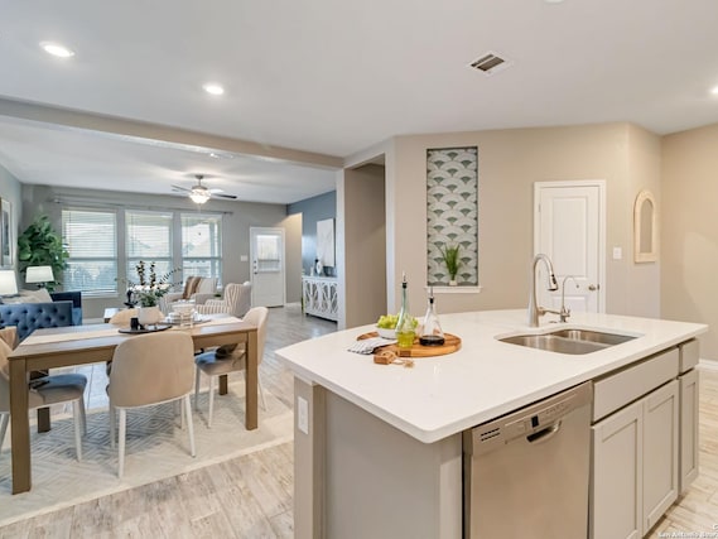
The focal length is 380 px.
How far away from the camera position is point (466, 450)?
38.6 inches

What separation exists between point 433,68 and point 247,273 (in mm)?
7481

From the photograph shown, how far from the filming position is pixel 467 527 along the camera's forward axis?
982 mm

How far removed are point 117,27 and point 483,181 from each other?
356 cm

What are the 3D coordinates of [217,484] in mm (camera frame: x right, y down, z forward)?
(-814, 1237, 2177)

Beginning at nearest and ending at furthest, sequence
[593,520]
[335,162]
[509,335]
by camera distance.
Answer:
[593,520] → [509,335] → [335,162]

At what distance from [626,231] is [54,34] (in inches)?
204

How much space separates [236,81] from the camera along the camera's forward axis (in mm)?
3048

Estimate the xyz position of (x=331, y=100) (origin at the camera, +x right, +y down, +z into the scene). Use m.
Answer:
(-0.25, -1.54, 3.43)

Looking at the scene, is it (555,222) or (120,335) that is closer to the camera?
(120,335)

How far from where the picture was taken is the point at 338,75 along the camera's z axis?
9.66 ft

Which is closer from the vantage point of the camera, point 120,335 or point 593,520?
point 593,520

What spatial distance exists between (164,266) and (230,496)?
7.25 meters

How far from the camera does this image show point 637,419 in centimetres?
154

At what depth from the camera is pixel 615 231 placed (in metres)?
4.05

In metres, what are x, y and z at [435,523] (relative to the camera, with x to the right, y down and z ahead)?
(0.20, 0.65, 0.96)

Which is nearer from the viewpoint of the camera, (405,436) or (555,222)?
(405,436)

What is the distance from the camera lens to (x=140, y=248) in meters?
8.04

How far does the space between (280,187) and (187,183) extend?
1.71 m

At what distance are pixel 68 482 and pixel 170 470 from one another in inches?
21.3

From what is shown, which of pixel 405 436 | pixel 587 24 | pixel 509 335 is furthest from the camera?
pixel 587 24

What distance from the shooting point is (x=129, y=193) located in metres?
7.83

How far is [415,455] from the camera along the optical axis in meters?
1.01
